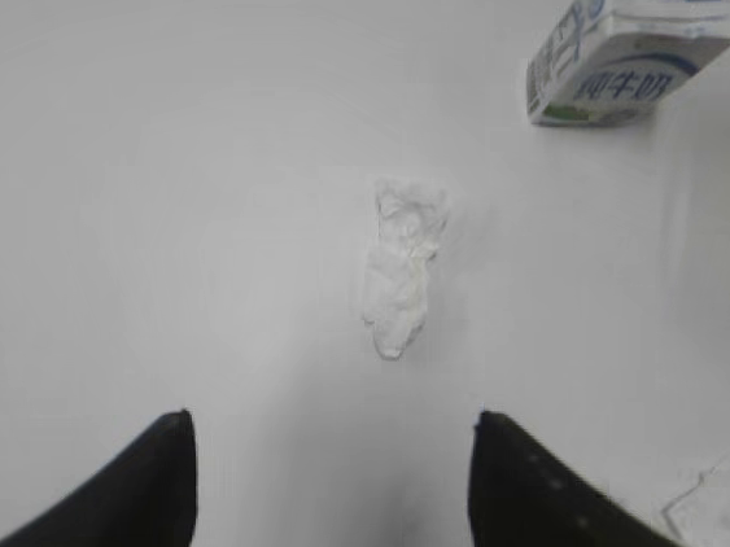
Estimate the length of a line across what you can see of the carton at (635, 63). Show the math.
Actual size ≈ 9.2 cm
Opposite edges: (529, 63), (711, 63)
Size in the image = 711 − 529 = 182 px
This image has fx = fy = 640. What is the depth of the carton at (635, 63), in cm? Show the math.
Depth = focal length × actual size / size in the image = 640 × 9.2 / 182 = 32.4 cm
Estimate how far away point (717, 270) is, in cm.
36.9
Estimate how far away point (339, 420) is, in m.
0.360
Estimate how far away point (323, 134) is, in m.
0.379
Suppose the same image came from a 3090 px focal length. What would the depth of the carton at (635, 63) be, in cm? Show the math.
Depth = focal length × actual size / size in the image = 3090 × 9.2 / 182 = 156.2 cm
